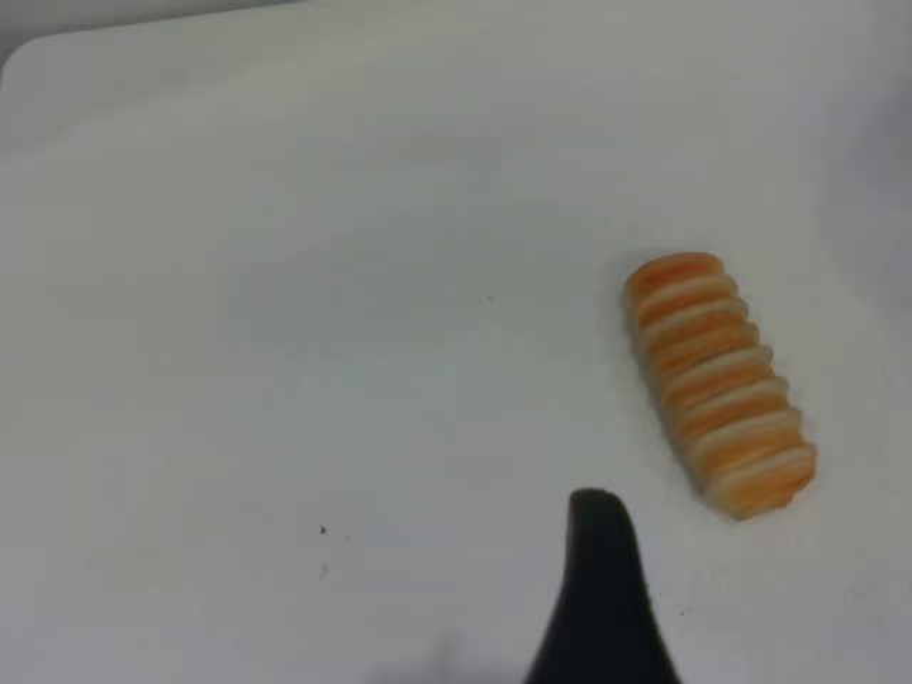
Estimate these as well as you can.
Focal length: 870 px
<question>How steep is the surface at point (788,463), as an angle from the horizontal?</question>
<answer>Approx. 16°.</answer>
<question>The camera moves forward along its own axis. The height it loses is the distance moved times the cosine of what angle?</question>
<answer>Approx. 23°.</answer>
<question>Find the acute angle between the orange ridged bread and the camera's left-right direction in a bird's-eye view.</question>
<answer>Approx. 74°.</answer>
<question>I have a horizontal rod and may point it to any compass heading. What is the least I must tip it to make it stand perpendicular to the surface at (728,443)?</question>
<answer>Approx. 70°.</answer>
